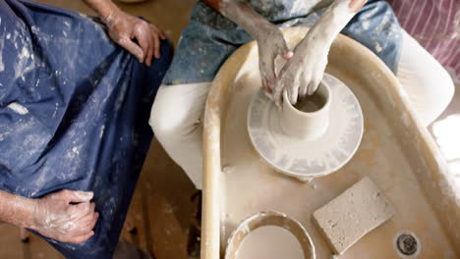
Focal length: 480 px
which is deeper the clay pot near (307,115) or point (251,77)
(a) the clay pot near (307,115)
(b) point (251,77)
(b)
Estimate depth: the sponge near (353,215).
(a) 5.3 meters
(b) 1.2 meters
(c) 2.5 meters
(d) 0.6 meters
(b)
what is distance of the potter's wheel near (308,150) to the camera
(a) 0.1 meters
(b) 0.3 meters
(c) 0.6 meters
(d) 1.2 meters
(d)
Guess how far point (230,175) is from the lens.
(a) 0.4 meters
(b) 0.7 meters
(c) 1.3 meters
(c)
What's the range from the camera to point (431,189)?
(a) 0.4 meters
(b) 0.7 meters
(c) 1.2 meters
(c)
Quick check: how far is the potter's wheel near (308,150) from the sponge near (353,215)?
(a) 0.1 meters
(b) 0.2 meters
(b)
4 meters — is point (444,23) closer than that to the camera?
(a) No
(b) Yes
(b)
